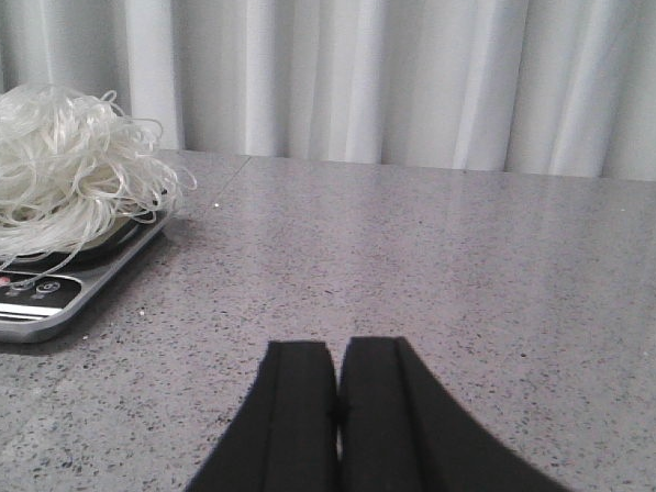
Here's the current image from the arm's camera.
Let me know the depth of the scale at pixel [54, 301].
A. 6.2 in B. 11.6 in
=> B.
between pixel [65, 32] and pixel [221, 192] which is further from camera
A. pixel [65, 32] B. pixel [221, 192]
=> A.
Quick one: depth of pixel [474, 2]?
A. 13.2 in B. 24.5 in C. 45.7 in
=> B.
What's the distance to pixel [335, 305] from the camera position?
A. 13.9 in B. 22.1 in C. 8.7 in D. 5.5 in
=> A.
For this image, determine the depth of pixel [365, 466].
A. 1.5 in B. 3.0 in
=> B.
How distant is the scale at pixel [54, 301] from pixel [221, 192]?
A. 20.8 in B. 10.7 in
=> B.
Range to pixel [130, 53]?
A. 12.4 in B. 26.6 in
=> B.
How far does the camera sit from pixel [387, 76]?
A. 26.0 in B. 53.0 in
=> A.
